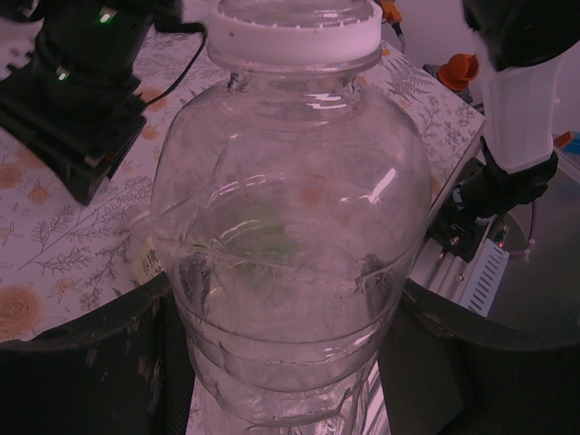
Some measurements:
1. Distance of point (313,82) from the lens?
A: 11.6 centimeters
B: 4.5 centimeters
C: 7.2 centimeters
C
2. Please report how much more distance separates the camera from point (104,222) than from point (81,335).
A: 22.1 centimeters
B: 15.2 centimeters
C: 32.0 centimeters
C
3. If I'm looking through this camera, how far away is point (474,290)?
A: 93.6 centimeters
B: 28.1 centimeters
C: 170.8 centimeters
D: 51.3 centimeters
D
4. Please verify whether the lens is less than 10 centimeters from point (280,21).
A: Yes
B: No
A
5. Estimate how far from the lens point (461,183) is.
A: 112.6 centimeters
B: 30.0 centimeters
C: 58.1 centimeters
C
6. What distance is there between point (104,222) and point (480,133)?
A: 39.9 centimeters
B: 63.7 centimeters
B
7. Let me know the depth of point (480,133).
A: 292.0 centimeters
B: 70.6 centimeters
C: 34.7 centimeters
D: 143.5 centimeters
B
